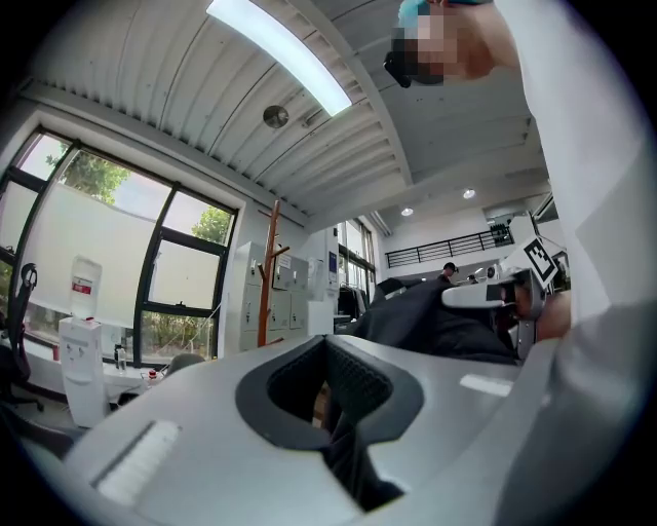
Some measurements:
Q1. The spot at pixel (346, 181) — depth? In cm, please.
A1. 218.2cm.

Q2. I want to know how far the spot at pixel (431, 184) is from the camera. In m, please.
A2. 1.730m.

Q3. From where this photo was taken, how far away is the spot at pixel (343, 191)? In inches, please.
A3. 94.2in.

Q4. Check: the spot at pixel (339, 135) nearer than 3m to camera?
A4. Yes.

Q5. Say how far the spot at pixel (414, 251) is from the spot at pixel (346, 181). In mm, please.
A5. 6047mm.

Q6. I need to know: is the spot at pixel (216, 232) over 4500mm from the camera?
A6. No.

